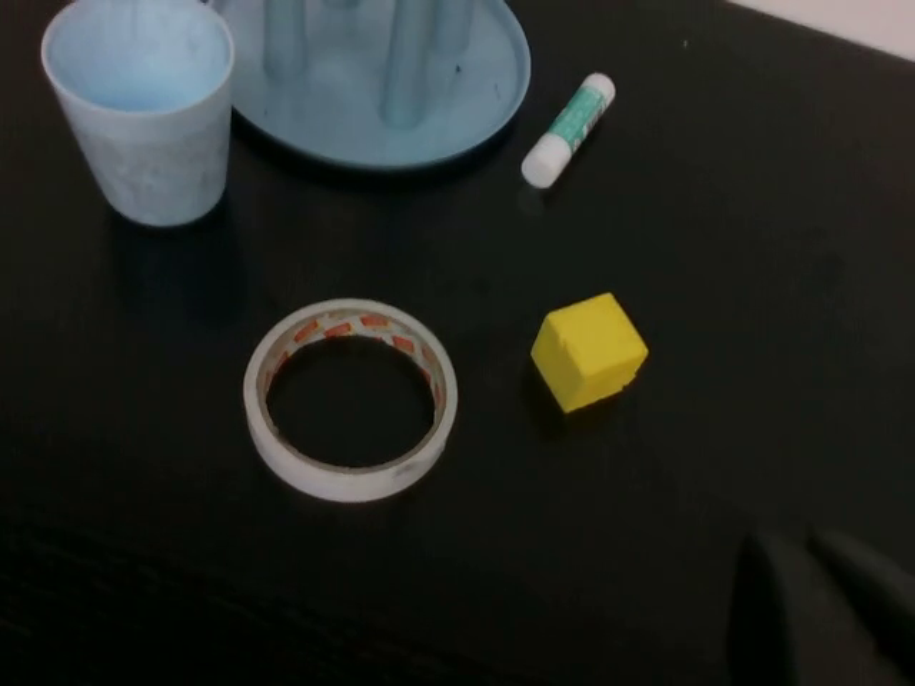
**Question:** Would pushing the tape roll toward the yellow block seen at <589, 350> send it rightward in this image?
**Answer:** Yes.

**Question:** On a slide of this picture viewed from its reverse side, which way from the cup is the tape roll, right or left?
**Answer:** Left.

**Question:** Suppose the yellow block seen at <589, 350> gets towed away from the cup. Which side of the yellow block seen at <589, 350> is at the back, right or left?
**Answer:** Left.

**Question:** Which of the tape roll or the yellow block seen at <589, 350> would a compact lightbox more easily hold for photographing?
**Answer:** The yellow block.

**Question:** Scanning this photo from bottom to top, which do you reach first, the tape roll or the cup?
**Answer:** The tape roll.

